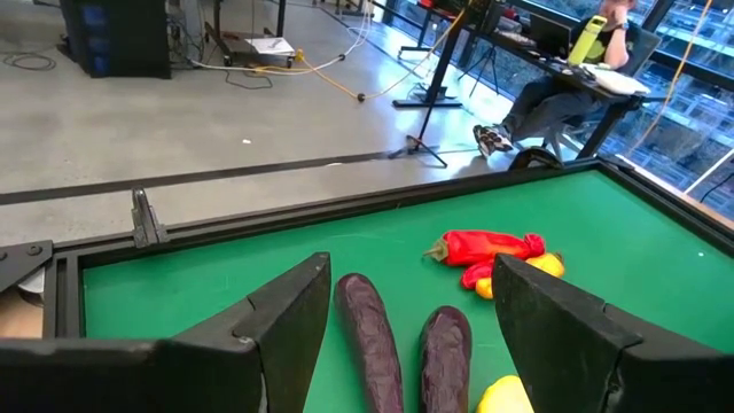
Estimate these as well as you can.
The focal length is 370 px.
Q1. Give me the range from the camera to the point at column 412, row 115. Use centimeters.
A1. 261.1 cm

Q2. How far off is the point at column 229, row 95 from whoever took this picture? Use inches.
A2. 89.2 in

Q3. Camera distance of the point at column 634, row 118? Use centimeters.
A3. 253.2 cm

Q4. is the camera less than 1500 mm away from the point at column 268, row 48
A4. Nope

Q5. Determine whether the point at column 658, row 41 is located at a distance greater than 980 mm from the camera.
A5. Yep

